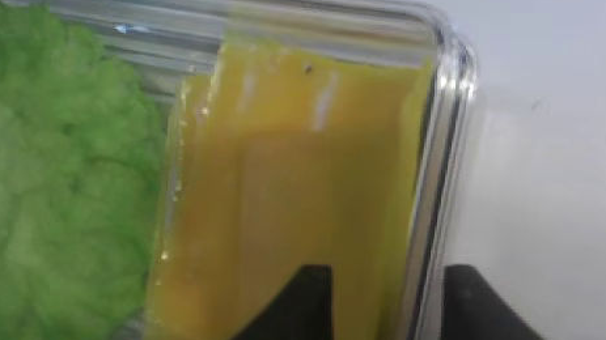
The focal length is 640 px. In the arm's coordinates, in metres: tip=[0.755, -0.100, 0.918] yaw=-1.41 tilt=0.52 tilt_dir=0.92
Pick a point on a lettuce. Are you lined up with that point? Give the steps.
Lettuce: at (63, 128)
Spot straight below the gripper: (476, 263)
Error right in the image: about -0.122 m
Error up in the image: about 0.040 m
Image right, in the arm's axes = (cos(yaw), sin(yaw)) = (cos(-1.41), sin(-1.41)) = (0.160, -0.987)
Image up, in the arm's axes = (-sin(yaw), cos(yaw)) = (0.987, 0.160)
Move = error right * image right + error up * image up = -0.122 * (0.160, -0.987) + 0.040 * (0.987, 0.160) = (0.020, 0.127) m
New position = tip + move = (0.755, -0.100) + (0.020, 0.127) = (0.775, 0.027) m
Distance to move = sqrt(0.020^2 + 0.127^2) = 0.129 m
Lined up (within 0.02 m)? 0.129 >= 0.02, so no
